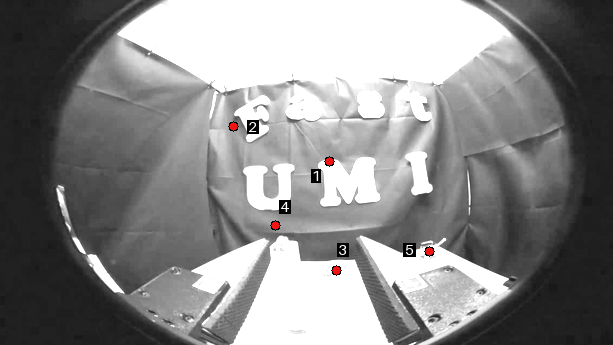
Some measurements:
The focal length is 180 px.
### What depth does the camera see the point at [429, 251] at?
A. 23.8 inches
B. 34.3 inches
A.

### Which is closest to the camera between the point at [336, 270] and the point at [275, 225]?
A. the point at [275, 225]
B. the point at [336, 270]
B.

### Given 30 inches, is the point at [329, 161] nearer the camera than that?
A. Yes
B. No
B.

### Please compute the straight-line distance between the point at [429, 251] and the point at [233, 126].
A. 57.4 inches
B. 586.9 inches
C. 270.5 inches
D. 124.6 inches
A.

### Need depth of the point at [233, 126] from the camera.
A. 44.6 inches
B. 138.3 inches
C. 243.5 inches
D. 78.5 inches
A.

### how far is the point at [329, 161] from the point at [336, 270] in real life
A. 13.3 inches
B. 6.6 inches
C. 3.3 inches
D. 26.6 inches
D.

